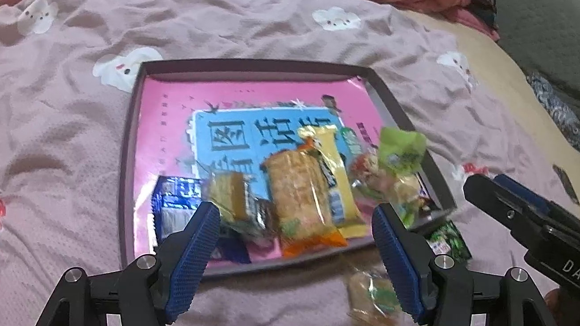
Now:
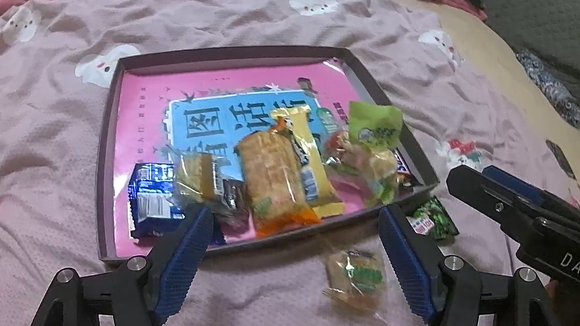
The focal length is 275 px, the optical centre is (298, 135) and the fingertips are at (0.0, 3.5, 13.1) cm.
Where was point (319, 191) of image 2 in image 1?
[346, 214]
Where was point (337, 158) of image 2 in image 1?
[363, 180]
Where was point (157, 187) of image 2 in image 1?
[183, 203]
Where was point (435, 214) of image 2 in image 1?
[451, 238]
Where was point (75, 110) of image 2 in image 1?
[94, 112]
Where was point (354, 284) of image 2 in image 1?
[376, 305]
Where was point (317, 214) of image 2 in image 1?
[343, 235]
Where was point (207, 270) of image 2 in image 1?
[232, 289]
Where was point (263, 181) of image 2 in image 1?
[292, 201]
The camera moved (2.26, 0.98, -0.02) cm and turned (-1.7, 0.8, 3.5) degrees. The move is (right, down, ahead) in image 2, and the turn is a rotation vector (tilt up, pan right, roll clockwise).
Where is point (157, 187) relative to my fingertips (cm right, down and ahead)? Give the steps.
Match in image 1: (183, 203)
Lens distortion: too large to triangulate
Estimated depth ≈ 18.3 cm
Right of the camera ≈ -10.5 cm
Down from the camera ≈ 3.9 cm
Offset = (right, down, depth) − fingertips = (-10.5, 3.9, 18.3) − (0.0, 3.5, 13.1) = (-10.5, 0.4, 5.2) cm
If I closed now, would that point be between the fingertips? no
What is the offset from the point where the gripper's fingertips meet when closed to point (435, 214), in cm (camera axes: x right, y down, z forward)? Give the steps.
Match in image 1: (451, 238)
Lens distortion: too large to triangulate
Estimated depth ≈ 23.0 cm
Right of the camera ≈ 13.0 cm
Down from the camera ≈ 7.5 cm
Offset = (right, down, depth) − fingertips = (13.0, 7.5, 23.0) − (0.0, 3.5, 13.1) = (13.0, 4.0, 9.9) cm
If I closed now, would that point be between the fingertips? no
